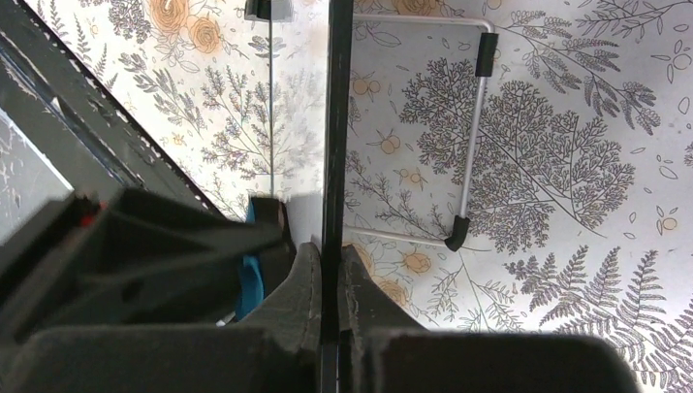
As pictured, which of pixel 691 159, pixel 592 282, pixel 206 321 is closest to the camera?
pixel 206 321

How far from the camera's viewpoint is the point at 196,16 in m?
0.332

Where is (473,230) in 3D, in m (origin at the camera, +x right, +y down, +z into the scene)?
(0.090, 0.024, 0.299)

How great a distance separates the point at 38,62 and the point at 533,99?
45.2 centimetres

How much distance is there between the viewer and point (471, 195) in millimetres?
292

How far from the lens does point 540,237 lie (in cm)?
28.4

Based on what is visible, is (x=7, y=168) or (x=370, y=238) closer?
(x=370, y=238)

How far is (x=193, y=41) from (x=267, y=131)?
3.77 inches

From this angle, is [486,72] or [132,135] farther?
[132,135]

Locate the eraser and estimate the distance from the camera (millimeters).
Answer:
(249, 261), 192 millimeters

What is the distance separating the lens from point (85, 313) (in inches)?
5.12

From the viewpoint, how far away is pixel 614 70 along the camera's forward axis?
0.242 meters

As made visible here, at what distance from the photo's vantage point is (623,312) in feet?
0.910

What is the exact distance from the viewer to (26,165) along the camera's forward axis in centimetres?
46.1

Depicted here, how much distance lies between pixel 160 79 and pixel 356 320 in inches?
13.71

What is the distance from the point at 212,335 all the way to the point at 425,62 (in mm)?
271

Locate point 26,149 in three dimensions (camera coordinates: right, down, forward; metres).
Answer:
(-0.355, -0.052, 0.453)

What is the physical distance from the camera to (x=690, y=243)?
25.3 cm
